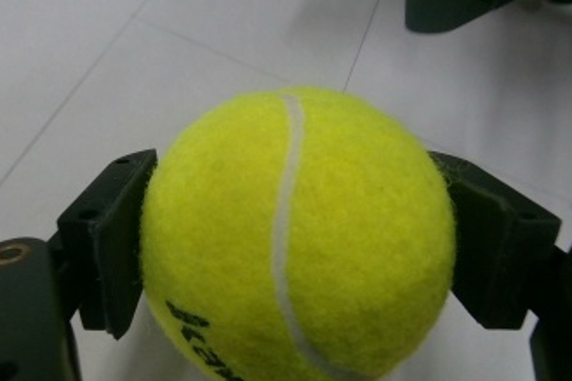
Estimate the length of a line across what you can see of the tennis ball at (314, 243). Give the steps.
Actual span: about 6.3 cm
Edge pixels: (141, 243), (454, 243)
Span in the image = 454 - 141 = 313 px
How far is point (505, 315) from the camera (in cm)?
8.2
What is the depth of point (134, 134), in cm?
13.4
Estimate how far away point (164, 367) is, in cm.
10.6
